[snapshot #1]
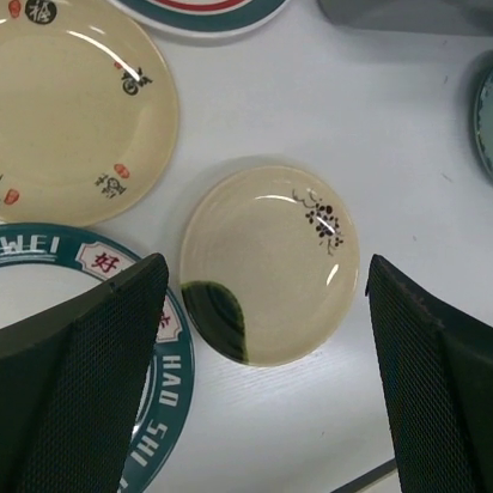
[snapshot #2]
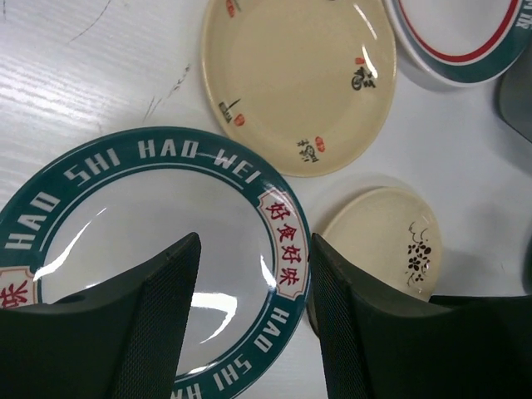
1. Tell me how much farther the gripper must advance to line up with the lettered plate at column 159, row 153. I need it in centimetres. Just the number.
6.3
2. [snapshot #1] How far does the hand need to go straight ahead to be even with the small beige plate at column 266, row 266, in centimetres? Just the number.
11.7
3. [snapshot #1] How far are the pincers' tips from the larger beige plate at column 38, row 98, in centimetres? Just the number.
22.1
